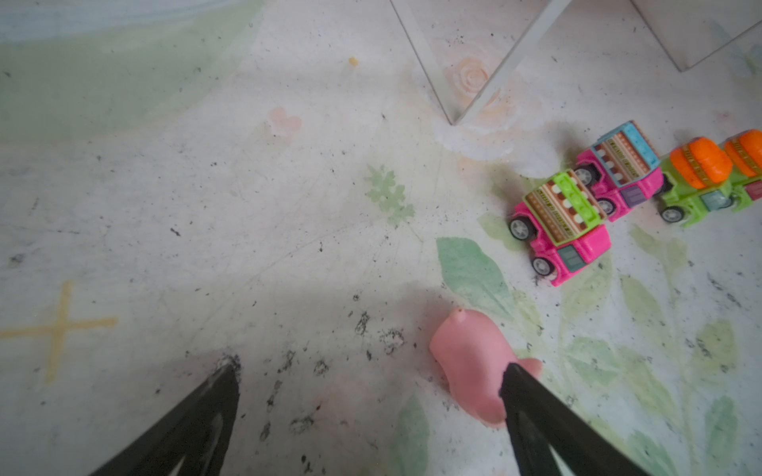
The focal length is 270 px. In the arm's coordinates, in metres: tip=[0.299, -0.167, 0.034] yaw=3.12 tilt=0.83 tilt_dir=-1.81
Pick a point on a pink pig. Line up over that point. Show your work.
Pink pig: at (469, 346)
Going straight down, the gripper lands at: (357, 374)
Gap right in the image: about 0.041 m
Gap up in the image: about 0.011 m
Image right, in the arm's axes = (cos(yaw), sin(yaw)) = (cos(3.12), sin(3.12)) = (-1.000, 0.022)
Image up, in the arm's axes = (-sin(yaw), cos(yaw)) = (-0.022, -1.000)
Move = gap right * image right + gap up * image up = 0.041 * (-1.000, 0.022) + 0.011 * (-0.022, -1.000) = (-0.041, -0.010) m
Target = tip + move = (0.299, -0.167) + (-0.041, -0.010) = (0.258, -0.177) m
Distance to move = sqrt((-0.041)^2 + (-0.010)^2) = 0.042 m
Lined up already (within 0.02 m)? 0.042 >= 0.02, so no
